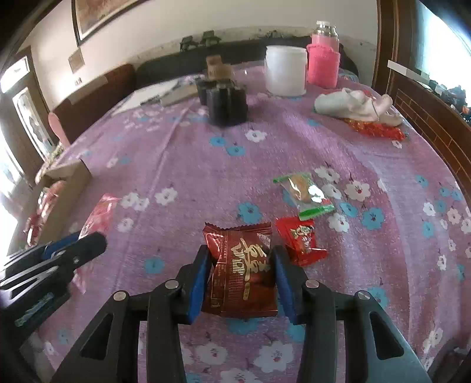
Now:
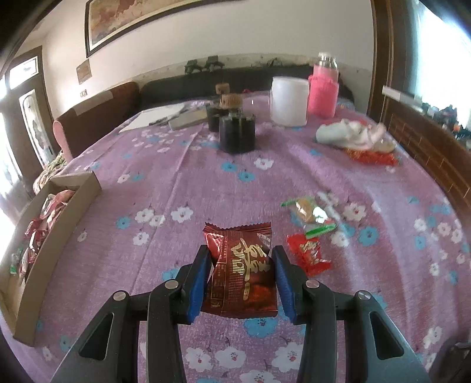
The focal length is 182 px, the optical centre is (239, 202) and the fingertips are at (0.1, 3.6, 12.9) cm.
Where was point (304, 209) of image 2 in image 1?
[298, 186]
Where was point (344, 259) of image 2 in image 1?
[343, 247]
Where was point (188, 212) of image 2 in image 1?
[172, 193]
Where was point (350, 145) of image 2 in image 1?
[352, 116]
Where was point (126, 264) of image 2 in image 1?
[112, 253]
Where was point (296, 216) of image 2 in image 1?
[290, 194]
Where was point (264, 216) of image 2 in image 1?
[253, 195]
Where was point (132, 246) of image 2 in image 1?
[117, 233]
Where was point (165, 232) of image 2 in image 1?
[149, 216]
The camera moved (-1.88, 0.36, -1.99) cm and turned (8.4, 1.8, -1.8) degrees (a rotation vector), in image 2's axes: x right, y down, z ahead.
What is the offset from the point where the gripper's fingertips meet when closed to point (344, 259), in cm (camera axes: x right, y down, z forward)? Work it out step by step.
Match in image 1: (343, 247)
Lens distortion: too large to triangulate
Estimated depth: about 14.2 cm
Right of the camera: about 9.8 cm
Down from the camera: about 5.4 cm
From the fingertips = (right, down, depth) - fingertips = (9.8, 5.4, 14.2) - (0.1, 3.6, 12.9) = (9.7, 1.8, 1.3) cm
Is that point where the fingertips would close? no
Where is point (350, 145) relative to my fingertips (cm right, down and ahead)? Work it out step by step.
Match in image 1: (352, 116)
Lens distortion: too large to triangulate
Estimated depth: about 25.9 cm
Right of the camera: about 19.0 cm
Down from the camera: about -9.7 cm
From the fingertips = (right, down, depth) - fingertips = (19.0, -9.7, 25.9) - (0.1, 3.6, 12.9) = (18.9, -13.3, 13.0) cm
Is that point where the fingertips would close? no
